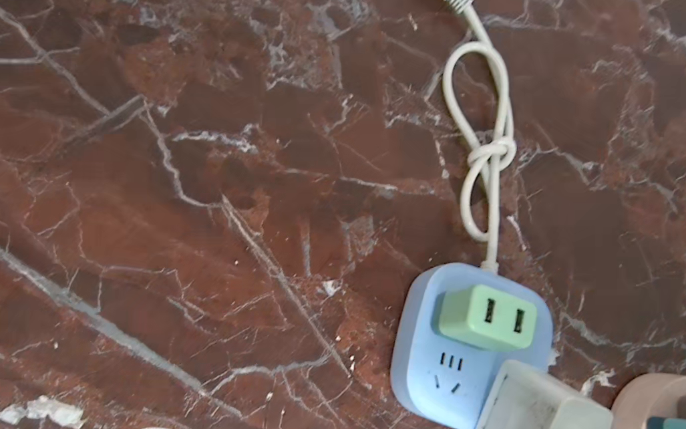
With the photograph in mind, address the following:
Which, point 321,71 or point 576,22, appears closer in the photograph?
point 321,71

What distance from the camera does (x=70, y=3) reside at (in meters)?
0.297

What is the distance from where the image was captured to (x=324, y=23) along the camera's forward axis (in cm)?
35.2

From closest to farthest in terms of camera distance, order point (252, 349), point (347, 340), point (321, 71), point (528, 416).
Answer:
1. point (528, 416)
2. point (252, 349)
3. point (347, 340)
4. point (321, 71)

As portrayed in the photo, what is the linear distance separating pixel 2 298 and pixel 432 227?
28.5 centimetres

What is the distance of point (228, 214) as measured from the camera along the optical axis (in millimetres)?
296

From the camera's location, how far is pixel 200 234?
28.7 centimetres

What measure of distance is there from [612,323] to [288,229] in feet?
0.874

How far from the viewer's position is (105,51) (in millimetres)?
296

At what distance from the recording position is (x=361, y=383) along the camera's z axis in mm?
297

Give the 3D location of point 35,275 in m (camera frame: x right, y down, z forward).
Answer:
(-0.186, 0.034, 0.250)

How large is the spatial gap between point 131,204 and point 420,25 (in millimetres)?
251

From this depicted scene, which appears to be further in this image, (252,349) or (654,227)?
(654,227)

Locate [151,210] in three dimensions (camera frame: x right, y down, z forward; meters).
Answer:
(-0.125, -0.002, 0.281)

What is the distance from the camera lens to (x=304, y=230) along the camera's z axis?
310 mm

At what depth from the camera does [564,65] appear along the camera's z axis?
0.414 meters

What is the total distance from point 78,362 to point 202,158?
14.4 centimetres

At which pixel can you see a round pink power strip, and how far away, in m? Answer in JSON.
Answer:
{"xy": [634, 410], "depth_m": 0.336}
